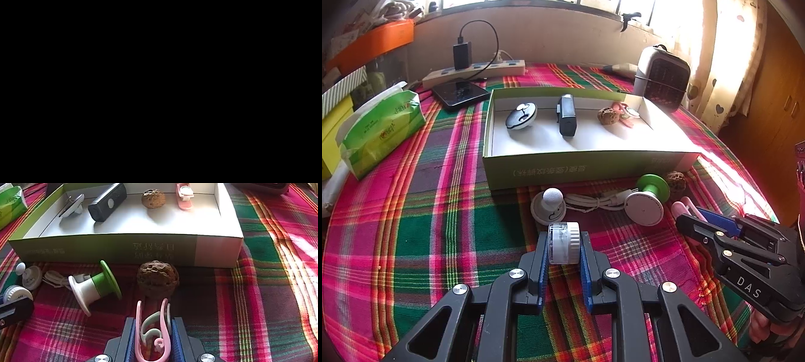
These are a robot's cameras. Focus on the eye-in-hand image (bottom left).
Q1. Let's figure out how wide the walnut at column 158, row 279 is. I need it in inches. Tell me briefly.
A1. About 1.2 inches.

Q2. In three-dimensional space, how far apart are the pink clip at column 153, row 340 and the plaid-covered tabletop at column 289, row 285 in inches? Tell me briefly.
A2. About 5.2 inches apart.

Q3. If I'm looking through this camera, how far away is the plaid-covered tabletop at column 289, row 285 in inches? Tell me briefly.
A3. Its depth is about 5.4 inches.

